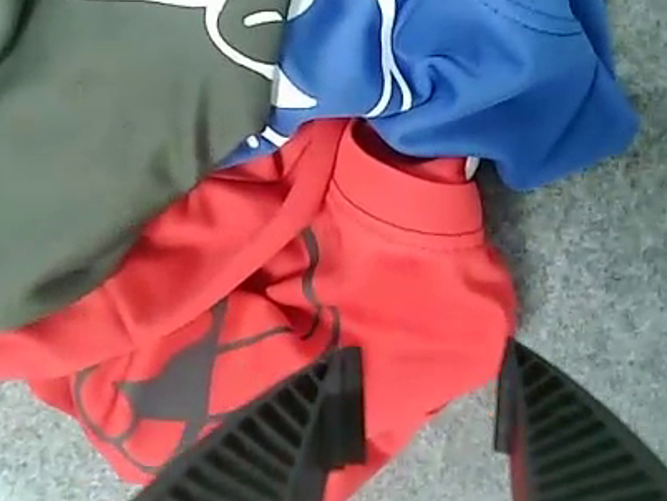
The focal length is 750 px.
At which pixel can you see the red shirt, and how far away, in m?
(294, 292), 0.241 m

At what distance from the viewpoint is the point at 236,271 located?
0.222m

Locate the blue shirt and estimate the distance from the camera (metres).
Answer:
[458, 27], 0.191 metres

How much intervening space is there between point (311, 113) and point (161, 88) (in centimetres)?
3.8

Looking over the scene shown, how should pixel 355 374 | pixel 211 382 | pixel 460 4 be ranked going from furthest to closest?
pixel 211 382 → pixel 460 4 → pixel 355 374

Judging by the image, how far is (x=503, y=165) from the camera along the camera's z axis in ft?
0.694

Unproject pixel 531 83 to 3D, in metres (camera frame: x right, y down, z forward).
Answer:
(0.052, -0.044, 0.193)

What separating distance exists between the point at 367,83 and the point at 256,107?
30 millimetres

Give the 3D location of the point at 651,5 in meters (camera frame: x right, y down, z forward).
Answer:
(0.103, -0.080, 0.235)

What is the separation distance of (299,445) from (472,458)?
16.1 cm

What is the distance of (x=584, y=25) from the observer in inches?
9.07

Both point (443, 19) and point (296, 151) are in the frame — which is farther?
point (296, 151)

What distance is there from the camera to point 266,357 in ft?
0.791

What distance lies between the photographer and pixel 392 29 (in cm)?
20.5

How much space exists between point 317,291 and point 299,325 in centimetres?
1.6

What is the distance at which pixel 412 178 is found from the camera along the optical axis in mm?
208

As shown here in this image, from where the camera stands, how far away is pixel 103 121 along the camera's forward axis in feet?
0.644

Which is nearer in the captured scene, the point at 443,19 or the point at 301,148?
the point at 443,19

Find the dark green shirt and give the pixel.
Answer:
[62,125]

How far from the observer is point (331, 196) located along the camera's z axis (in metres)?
0.226
